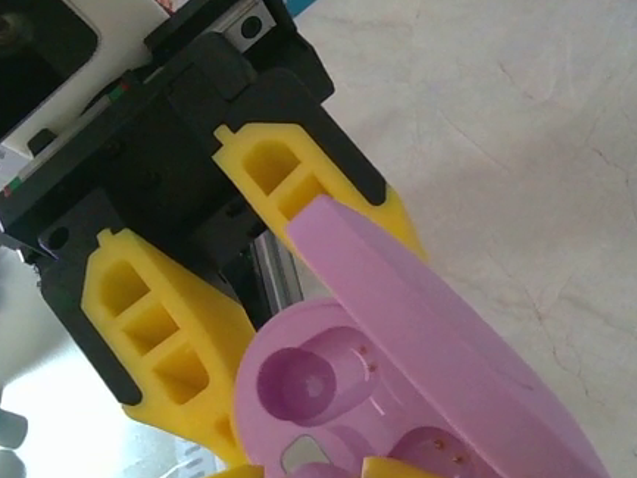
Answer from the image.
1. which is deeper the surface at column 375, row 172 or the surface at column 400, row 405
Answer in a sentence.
Comparing how far the surface at column 375, row 172 and the surface at column 400, row 405 are from the camera, the farther is the surface at column 375, row 172.
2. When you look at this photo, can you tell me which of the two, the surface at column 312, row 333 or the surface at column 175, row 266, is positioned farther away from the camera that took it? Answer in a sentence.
Comparing the surface at column 175, row 266 and the surface at column 312, row 333, the more distant object is the surface at column 175, row 266.
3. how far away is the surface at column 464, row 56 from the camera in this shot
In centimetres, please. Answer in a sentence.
Relative to the camera, the surface at column 464, row 56 sits at a depth of 47.0 centimetres.
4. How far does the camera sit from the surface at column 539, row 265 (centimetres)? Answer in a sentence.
Looking through the camera, the surface at column 539, row 265 is about 36.0 centimetres away.
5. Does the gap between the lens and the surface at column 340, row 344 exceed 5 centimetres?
Yep
